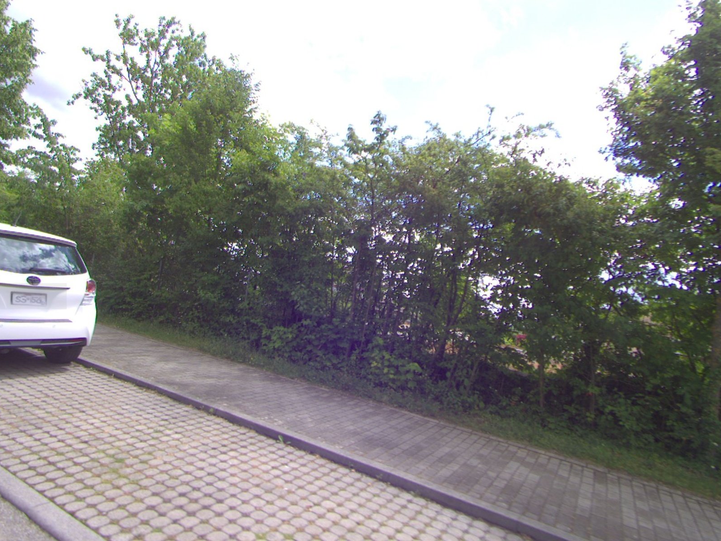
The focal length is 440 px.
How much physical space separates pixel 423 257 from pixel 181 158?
559 centimetres

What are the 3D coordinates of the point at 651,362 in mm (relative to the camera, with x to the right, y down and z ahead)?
(3754, 1143, 5754)

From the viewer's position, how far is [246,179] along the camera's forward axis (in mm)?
8101

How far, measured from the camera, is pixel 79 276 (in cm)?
537

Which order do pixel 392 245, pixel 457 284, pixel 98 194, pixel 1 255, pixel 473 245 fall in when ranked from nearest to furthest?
pixel 1 255, pixel 473 245, pixel 457 284, pixel 392 245, pixel 98 194

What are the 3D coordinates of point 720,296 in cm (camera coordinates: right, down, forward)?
(459, 32, 571)

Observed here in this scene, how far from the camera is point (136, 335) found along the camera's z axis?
27.3 feet

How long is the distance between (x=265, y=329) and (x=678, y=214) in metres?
6.62

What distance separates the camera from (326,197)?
879cm

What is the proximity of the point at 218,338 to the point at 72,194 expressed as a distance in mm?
7080

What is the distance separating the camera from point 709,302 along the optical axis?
5175 millimetres

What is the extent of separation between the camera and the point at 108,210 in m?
11.9

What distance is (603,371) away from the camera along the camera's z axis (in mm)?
5906

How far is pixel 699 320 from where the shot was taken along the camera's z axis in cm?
576

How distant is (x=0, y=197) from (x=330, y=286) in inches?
456

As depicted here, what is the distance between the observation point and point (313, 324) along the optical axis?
24.2ft

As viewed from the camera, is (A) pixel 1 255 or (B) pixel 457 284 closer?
(A) pixel 1 255

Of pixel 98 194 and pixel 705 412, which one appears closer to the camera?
pixel 705 412

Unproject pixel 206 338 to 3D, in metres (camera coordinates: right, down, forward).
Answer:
(-3.07, 1.30, 8.81)

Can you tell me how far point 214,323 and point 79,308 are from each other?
387 cm

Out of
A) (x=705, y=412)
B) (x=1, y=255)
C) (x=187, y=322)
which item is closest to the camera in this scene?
(x=1, y=255)

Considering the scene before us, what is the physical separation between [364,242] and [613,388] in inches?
163
